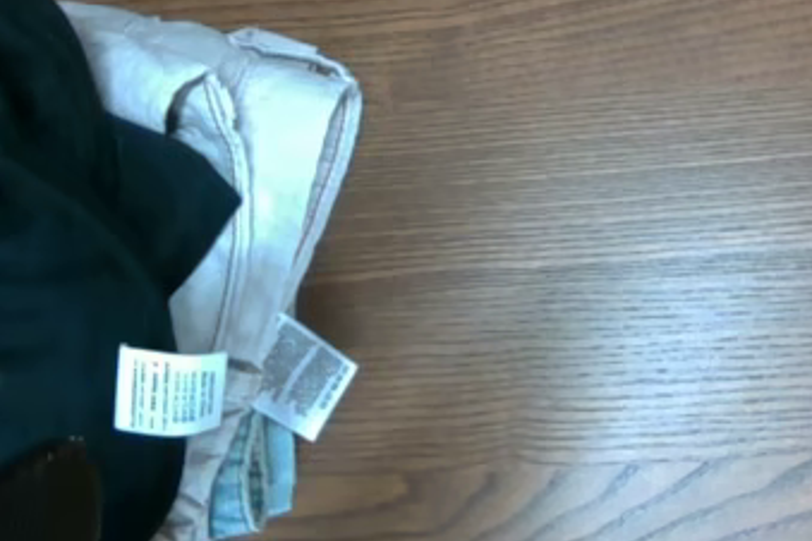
the little white tag located at (168, 405) width estimate: 1.2 inches
distance camera to the little white tag located at (168, 405): 9.3 inches
